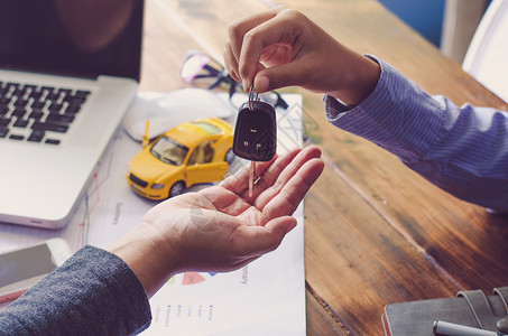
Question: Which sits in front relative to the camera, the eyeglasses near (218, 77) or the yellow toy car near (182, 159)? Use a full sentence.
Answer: The eyeglasses near (218, 77) and the yellow toy car near (182, 159) differ in depth, and the closer of them is the yellow toy car.

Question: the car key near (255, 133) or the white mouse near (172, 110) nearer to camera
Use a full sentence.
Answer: Looking at the car key near (255, 133) and the white mouse near (172, 110), what sits nearer the lens is the car key.

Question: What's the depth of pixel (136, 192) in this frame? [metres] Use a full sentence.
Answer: The z-distance from the camera to pixel (136, 192) is 0.727 m.

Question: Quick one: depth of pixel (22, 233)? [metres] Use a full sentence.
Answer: The depth of pixel (22, 233) is 0.690 m.

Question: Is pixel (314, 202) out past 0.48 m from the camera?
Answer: Yes

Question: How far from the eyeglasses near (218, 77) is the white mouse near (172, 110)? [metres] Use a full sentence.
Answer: Going straight from the white mouse near (172, 110) to the eyeglasses near (218, 77) covers 0.087 m.

